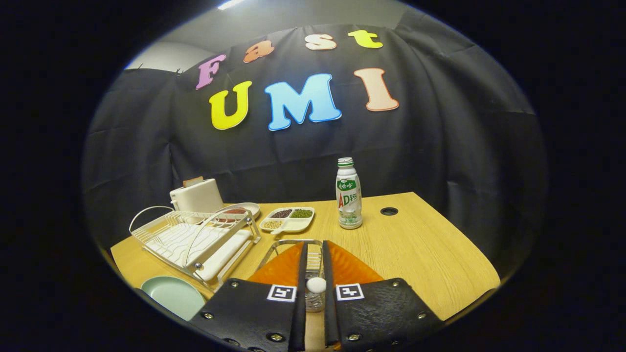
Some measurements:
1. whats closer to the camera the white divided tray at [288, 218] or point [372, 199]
the white divided tray at [288, 218]
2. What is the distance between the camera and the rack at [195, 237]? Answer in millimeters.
323 mm
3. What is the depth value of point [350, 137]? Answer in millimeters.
663 mm
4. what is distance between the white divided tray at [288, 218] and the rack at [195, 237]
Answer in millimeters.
289 mm
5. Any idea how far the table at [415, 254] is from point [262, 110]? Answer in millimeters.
854 mm
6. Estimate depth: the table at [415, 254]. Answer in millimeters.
229 mm
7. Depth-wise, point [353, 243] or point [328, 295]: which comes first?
point [328, 295]
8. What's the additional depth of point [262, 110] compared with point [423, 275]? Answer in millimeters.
514 mm
